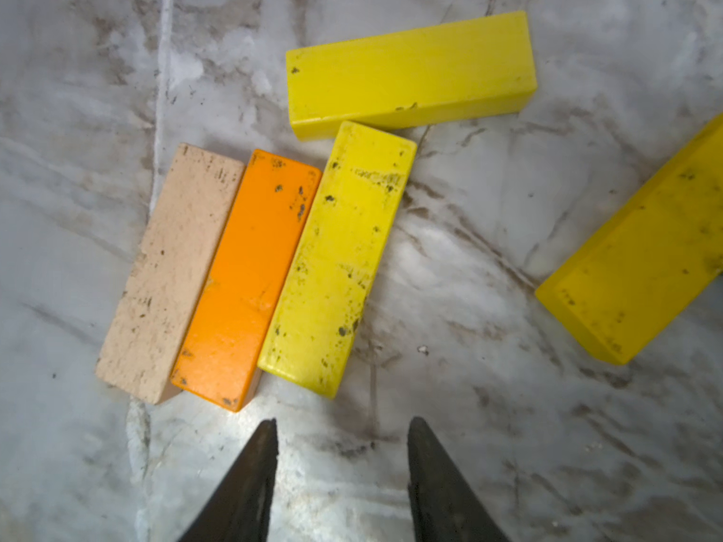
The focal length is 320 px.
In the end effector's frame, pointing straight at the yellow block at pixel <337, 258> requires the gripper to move up.
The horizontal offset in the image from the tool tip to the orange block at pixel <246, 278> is 3.7 centimetres to the left.
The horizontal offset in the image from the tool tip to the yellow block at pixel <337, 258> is 0.3 centimetres to the left.
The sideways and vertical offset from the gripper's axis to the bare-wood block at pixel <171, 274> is 6.7 centimetres to the left and 2.7 centimetres up.
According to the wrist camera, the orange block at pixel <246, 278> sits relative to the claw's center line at 2.8 centimetres up.
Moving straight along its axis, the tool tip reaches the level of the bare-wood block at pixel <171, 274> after 4.3 centimetres.
